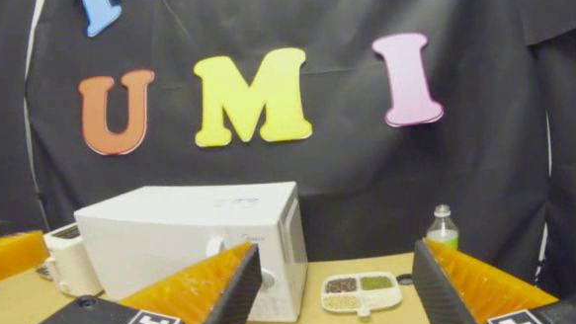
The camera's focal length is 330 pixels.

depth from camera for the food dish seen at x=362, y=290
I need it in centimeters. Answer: 60.7 cm
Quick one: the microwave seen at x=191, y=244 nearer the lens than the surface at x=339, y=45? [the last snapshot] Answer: Yes
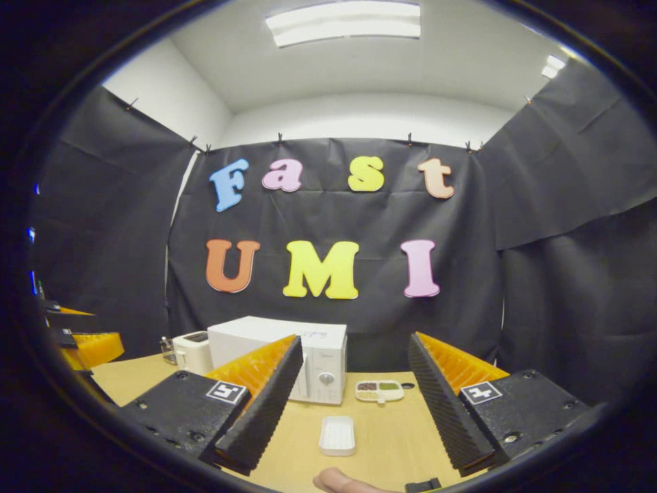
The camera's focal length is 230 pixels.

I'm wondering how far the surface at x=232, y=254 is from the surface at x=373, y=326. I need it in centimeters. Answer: 81.9 cm
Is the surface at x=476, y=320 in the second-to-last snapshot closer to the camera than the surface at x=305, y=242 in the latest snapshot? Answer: Yes
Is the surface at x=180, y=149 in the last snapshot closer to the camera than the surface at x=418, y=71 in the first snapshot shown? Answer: No
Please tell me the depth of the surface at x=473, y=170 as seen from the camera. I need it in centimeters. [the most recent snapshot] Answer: 104.1 cm
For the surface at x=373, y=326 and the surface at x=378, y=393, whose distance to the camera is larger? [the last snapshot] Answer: The surface at x=373, y=326
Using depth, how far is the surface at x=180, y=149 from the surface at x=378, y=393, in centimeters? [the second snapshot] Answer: 192.9 cm
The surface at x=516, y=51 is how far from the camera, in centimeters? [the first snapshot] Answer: 73.9 cm
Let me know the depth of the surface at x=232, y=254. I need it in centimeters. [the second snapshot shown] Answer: 109.8 cm
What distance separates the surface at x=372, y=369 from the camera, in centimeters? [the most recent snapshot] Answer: 87.8 cm
